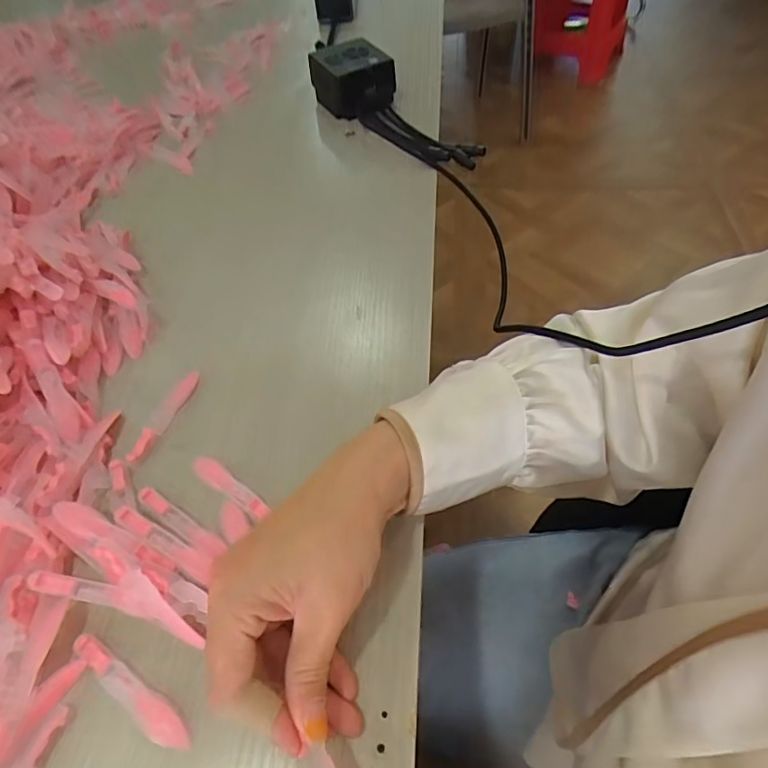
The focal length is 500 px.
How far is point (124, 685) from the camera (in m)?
0.247
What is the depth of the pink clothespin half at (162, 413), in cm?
34.8
